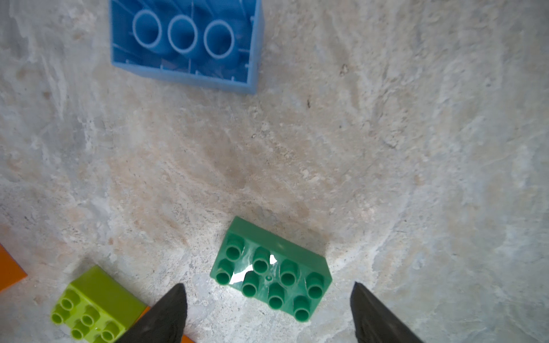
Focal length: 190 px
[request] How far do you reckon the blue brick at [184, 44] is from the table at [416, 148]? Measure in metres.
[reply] About 0.128 m apart.
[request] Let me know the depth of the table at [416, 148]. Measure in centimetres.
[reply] Roughly 10.5 cm from the viewpoint.
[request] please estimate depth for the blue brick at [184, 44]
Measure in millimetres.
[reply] The camera is 89 mm from the blue brick at [184, 44].
